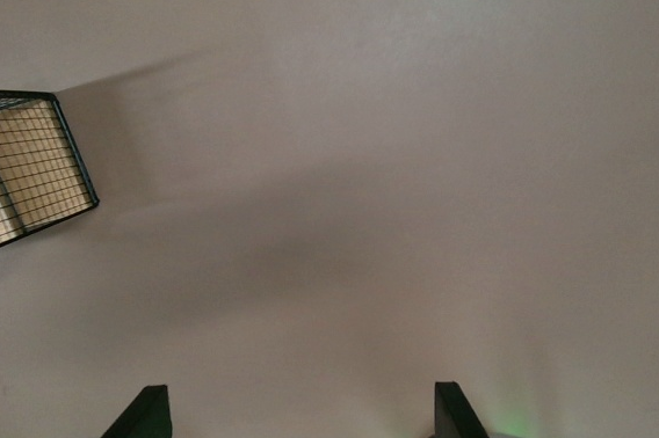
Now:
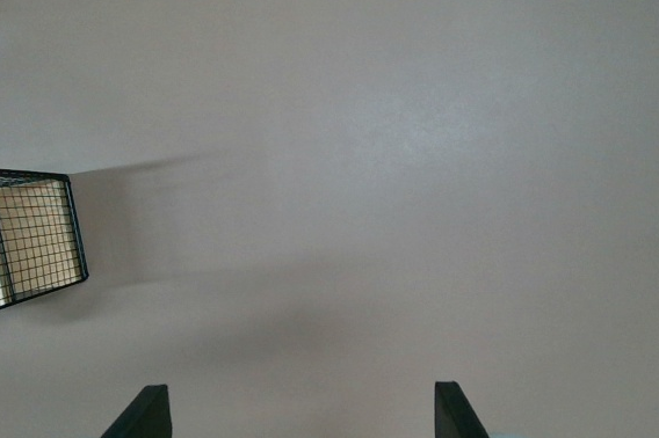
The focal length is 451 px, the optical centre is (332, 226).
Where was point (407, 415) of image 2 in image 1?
[447, 309]
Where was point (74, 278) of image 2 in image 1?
[85, 205]
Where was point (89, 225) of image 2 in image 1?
[89, 146]
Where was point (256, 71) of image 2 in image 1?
out of view
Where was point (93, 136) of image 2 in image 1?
[72, 44]
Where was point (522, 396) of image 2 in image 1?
[567, 280]
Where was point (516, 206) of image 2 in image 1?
[559, 73]
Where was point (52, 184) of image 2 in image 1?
[39, 105]
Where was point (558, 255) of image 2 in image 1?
[607, 125]
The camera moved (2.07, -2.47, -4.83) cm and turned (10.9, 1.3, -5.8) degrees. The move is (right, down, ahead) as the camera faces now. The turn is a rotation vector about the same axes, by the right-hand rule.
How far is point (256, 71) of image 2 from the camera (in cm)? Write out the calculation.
Same point in image 1: out of view, so can't triangulate
Depth by eye ≈ 62.4 cm
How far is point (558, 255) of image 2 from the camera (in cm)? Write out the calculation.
Same point in image 1: (607, 125)
Lens distortion: small
Corrected for the turn = (607, 125) rotated by (-10.9, -1.3, 5.8) degrees = (593, 240)
Shift in x = 593 − 558 = 35 px
Pixels from centre = 593 − 332 = 261 px
Depth = (focal length × move right − pixels from centre × move ahead) ÷ shift = (451 × 2.07 − 261 × (-4.83)) ÷ 35 = (933.57 − (-1260.63)) ÷ 35 = 2194.2 ÷ 35 = 62.7 cm
